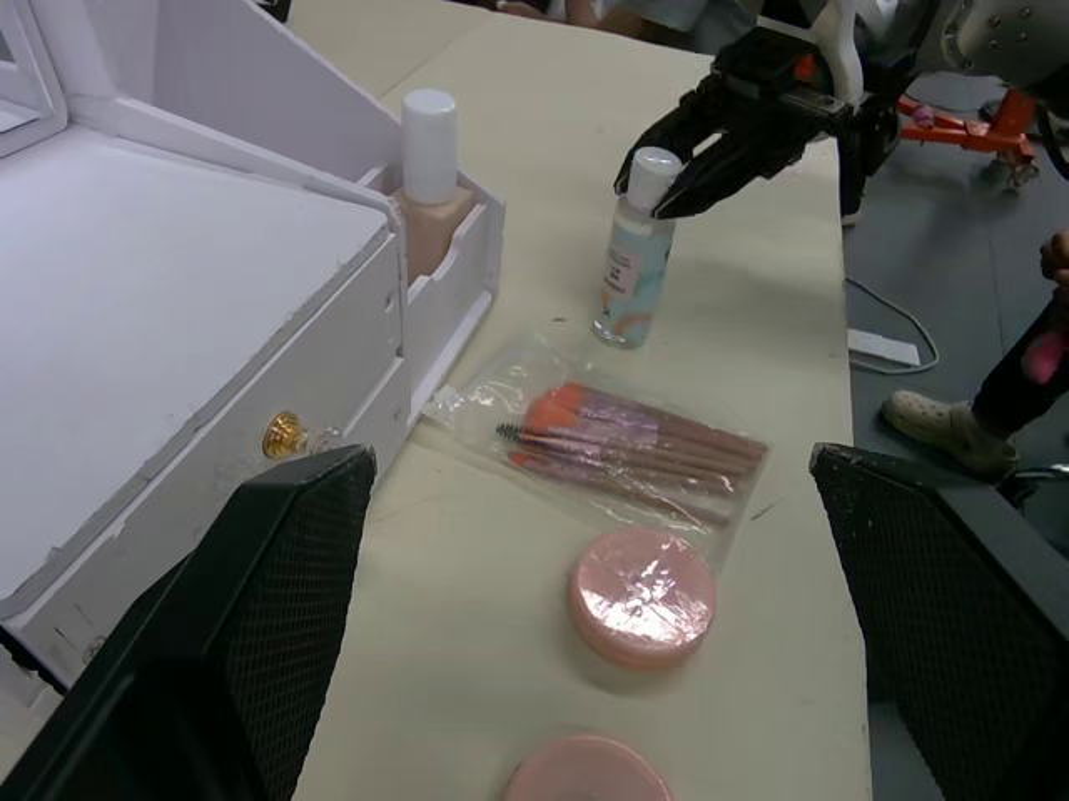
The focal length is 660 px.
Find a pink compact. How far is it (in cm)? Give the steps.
Position in the image: (643, 588)
Edges: (570, 598), (714, 598)
Size in the image = 714 - 570 = 144 px
Physical size ≈ 5.3 cm
Distance = focal length · physical size / size in the image = 660 · 5.3 / 144 = 24.3 cm
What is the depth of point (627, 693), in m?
0.22
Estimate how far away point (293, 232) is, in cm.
19.4
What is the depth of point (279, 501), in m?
0.07
